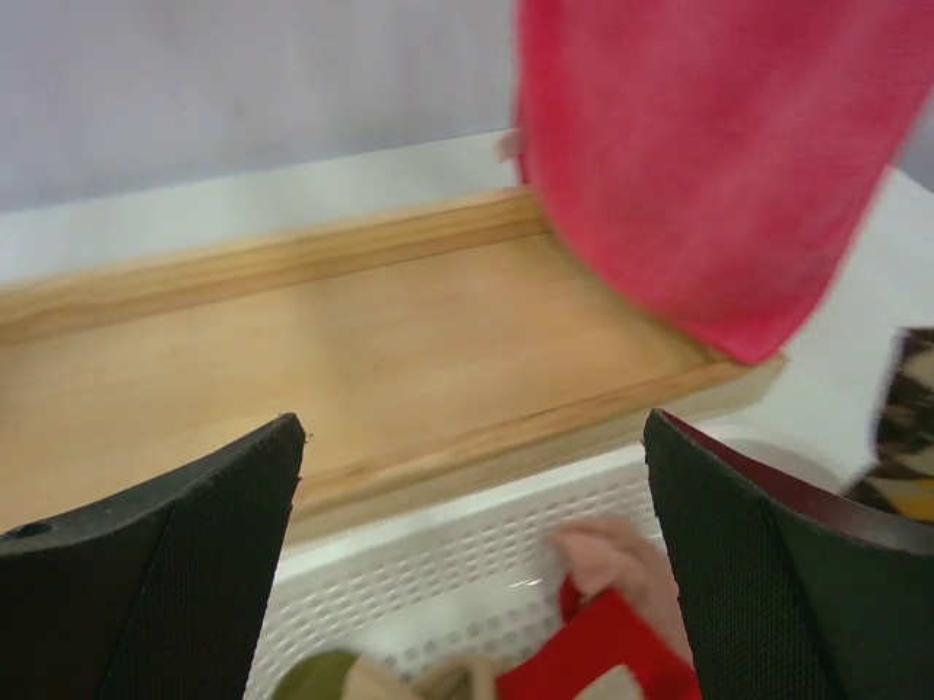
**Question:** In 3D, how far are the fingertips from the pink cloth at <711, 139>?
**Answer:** 0.264 m

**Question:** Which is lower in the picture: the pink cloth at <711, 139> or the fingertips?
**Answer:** the fingertips

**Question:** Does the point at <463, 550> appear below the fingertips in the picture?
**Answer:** yes

